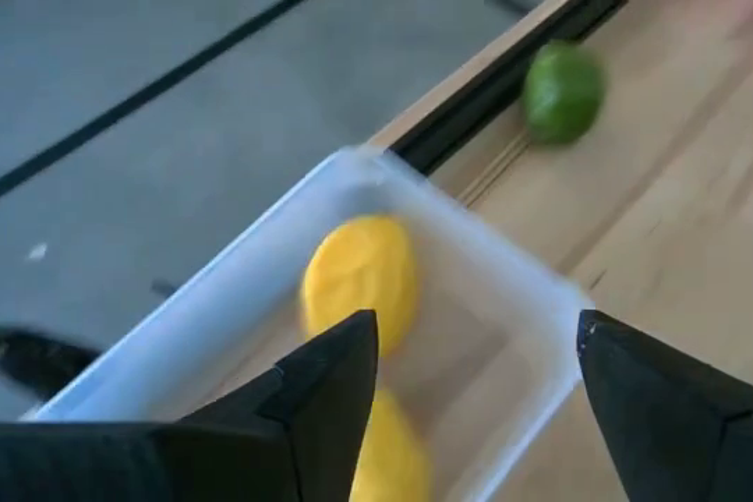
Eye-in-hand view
> Moving forward 260 mm along where it's aimed, does the hand stay short of the green fruit? (yes/no)
no
> fingertips to the yellow lemon seen at (360,278), forward component along the approach axis only? Use a full sentence.
In the gripper's forward direction, the gap from the tips to the yellow lemon seen at (360,278) measures 70 mm.
> how much left or right till im lined up with the green fruit
Use a full sentence.
Laterally, the green fruit lies away from the gripper tips by 53 mm to the right.
> The yellow lemon seen at (360,278) left of the gripper? (yes/no)
yes
> In camera terms, does the TCP go up or down to point at the green fruit? Use a full sentence.
In image space, the end effector points at the green fruit after moving up.
